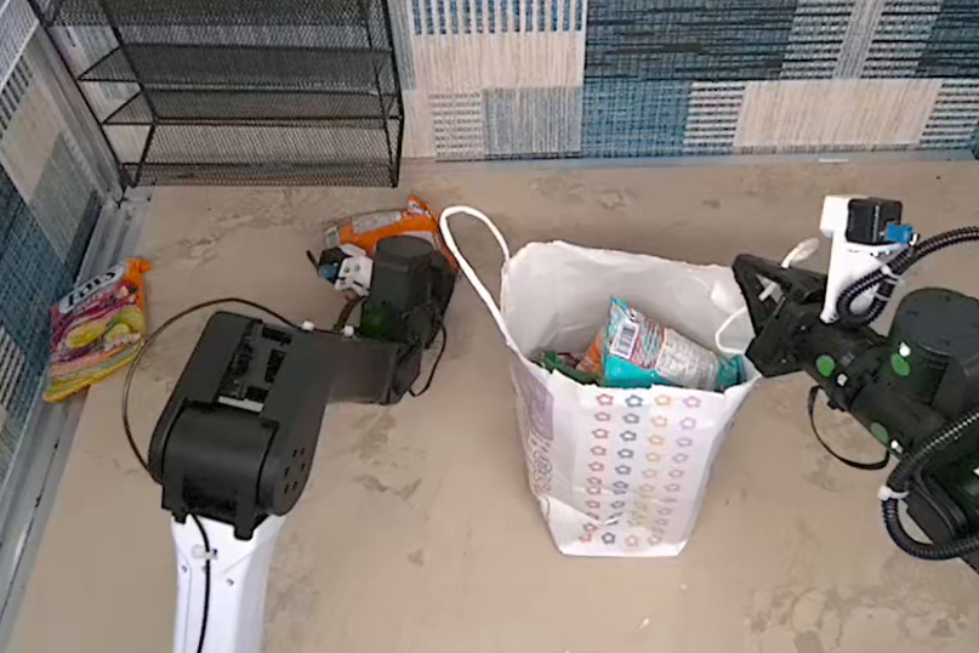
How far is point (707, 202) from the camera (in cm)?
120.2
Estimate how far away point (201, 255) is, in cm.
114.6
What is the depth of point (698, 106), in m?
1.23
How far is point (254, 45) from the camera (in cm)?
113.2
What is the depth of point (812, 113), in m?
1.24
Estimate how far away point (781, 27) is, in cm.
113.8
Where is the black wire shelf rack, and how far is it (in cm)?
(210, 49), 113.2 cm
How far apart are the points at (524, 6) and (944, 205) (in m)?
0.61
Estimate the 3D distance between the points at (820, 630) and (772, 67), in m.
0.68
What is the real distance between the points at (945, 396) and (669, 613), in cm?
40.1
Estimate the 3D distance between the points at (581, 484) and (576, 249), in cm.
20.9
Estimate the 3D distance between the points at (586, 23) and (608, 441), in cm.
57.3
